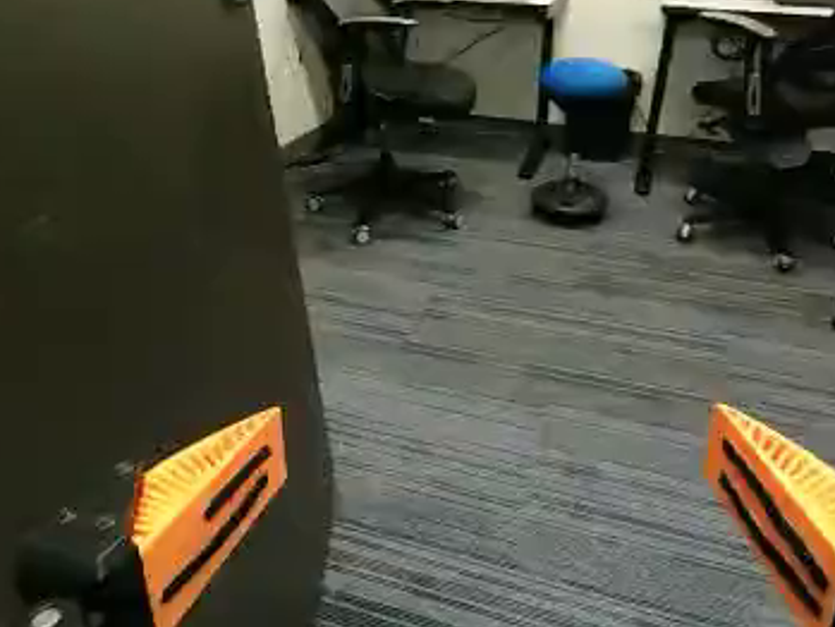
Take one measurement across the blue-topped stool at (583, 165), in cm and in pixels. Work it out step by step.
Physical size ≈ 60.1 cm
Opposite edges: (579, 223), (592, 60)
Apparent size = sqrt((592 - 579)^2 + (223 - 60)^2) = 164 px
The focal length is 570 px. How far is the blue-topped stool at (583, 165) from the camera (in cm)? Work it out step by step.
Depth = focal length * physical size / apparent size = 570 * 60.1 / 164 = 208.9 cm
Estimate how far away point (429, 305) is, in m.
1.837
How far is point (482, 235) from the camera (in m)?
2.242
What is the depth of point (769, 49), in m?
1.811
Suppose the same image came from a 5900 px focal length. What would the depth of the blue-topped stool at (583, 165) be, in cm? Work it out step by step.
Depth = focal length * physical size / apparent size = 5900 * 60.1 / 164 = 2162.1 cm
